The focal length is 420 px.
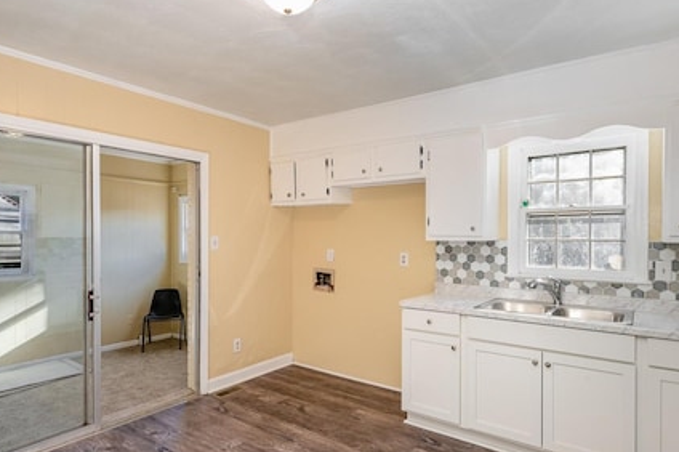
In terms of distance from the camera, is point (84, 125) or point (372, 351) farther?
point (372, 351)

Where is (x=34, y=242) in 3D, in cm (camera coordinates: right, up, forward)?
(-201, -12, 273)

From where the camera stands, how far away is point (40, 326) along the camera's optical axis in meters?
2.76

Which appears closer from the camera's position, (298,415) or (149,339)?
(298,415)

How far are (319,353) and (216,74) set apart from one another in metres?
2.82

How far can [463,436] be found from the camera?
288cm

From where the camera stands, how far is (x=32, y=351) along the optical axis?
108 inches

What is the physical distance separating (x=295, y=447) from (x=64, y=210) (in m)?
2.25

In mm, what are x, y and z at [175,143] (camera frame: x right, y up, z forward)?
(-1355, 669, 3478)

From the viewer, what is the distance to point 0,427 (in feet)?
8.58

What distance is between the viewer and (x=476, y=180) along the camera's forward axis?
3083 millimetres

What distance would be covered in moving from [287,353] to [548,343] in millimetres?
2771

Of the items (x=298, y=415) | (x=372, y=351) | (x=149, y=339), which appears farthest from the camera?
(x=149, y=339)

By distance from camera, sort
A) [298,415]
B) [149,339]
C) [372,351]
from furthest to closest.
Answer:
[149,339], [372,351], [298,415]

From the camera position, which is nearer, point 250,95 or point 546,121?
point 546,121

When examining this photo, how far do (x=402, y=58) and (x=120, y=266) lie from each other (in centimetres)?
413

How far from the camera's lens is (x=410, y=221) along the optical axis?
148 inches

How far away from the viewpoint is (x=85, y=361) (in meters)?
2.94

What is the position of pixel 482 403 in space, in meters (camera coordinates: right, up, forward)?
(0.96, -1.19, 2.77)

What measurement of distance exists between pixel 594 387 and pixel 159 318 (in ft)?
14.6

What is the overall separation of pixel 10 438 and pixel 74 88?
2.33 m

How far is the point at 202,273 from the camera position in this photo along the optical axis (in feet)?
12.1

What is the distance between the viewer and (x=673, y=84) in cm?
246
